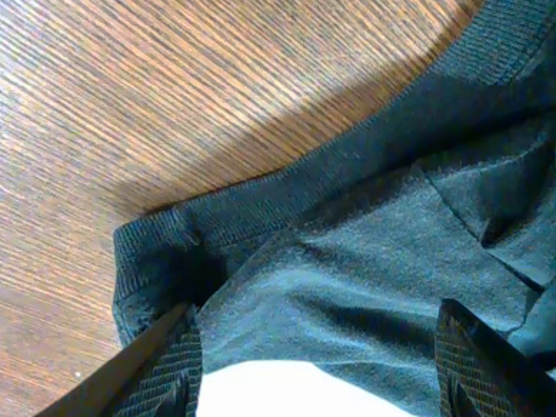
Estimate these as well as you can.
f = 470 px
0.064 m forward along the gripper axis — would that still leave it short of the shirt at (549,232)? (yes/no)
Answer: No
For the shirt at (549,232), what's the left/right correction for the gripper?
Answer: Estimate: 0.068 m right.
